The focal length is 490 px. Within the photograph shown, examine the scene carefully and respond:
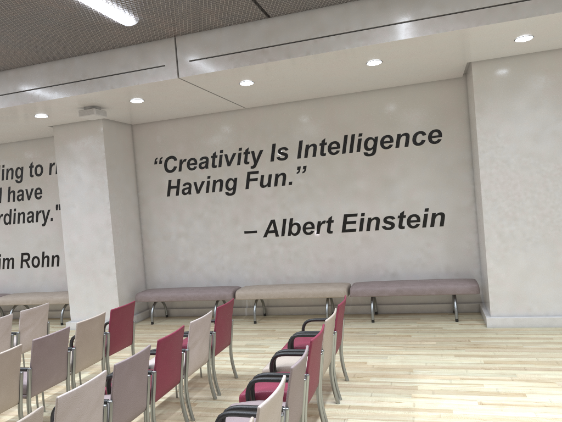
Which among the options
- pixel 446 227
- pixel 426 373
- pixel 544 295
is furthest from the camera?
pixel 446 227

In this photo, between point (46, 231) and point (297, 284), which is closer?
point (297, 284)

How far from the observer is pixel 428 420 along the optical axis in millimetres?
4008

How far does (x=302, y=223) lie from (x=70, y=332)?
431 cm

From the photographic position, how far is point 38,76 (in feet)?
21.4

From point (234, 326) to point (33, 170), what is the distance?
5.22 meters

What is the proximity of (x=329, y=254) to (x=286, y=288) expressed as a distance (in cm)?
93

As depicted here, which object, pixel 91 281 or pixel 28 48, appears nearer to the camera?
pixel 28 48

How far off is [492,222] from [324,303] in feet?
9.63

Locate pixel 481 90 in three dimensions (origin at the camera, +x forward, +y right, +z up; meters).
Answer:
(6.40, 2.64, 1.58)

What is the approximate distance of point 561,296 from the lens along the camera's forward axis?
245 inches

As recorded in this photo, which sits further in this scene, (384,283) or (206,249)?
(206,249)

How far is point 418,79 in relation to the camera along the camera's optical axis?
7146 millimetres

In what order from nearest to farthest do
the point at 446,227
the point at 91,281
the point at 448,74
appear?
the point at 448,74 → the point at 446,227 → the point at 91,281

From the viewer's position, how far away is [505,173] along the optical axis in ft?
20.9

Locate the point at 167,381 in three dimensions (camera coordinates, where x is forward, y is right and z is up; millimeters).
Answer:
(4005, -937, -1398)

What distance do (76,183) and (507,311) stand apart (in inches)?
274

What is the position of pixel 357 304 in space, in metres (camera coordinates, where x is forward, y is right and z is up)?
(7.84, 1.23, -1.50)

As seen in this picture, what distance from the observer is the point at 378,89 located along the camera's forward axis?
24.9ft

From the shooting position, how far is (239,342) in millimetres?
6729

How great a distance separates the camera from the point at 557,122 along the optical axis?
20.2 feet

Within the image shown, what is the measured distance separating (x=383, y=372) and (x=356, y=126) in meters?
3.98

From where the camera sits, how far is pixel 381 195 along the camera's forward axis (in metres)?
7.66
